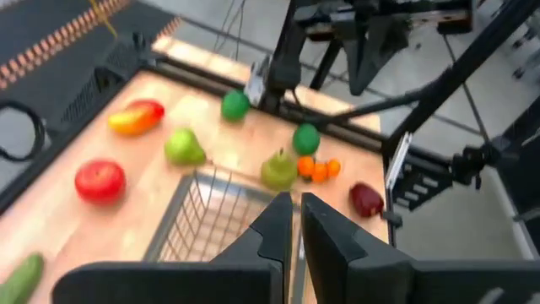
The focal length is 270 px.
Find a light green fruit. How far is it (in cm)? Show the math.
Pixel: (184, 152)
Edges: (174, 133), (191, 164)
Span in pixels = sqrt((191 - 174)^2 + (164 - 133)^2) = 35 px
Actual span ≈ 7.6 cm
Distance = focal length * actual span / span in pixels = 270 * 7.6 / 35 = 58.6 cm
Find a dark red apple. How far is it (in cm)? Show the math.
Pixel: (364, 198)
Edges: (352, 187), (378, 213)
Span in pixels = sqrt((378 - 352)^2 + (213 - 187)^2) = 37 px
Actual span ≈ 7.9 cm
Distance = focal length * actual span / span in pixels = 270 * 7.9 / 37 = 57.6 cm
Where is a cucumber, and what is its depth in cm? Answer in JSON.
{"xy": [18, 287], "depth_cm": 37.9}
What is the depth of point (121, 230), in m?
0.49
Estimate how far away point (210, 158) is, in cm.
63.1
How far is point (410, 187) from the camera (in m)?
0.85
